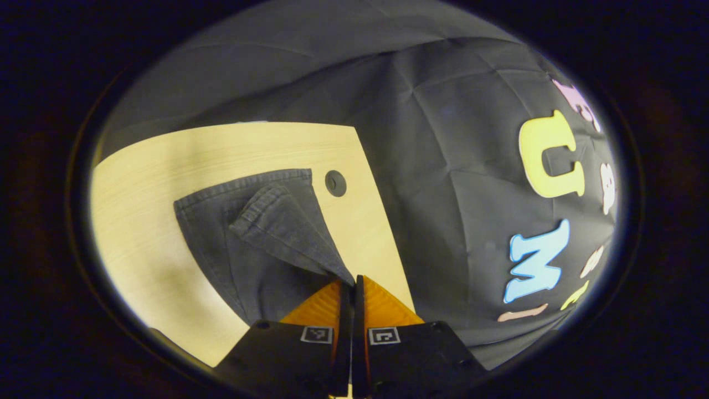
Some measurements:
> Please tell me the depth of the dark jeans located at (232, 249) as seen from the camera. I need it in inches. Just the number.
7.3
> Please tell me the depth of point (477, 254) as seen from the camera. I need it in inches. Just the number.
22.1
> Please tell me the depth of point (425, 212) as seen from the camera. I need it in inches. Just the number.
26.8
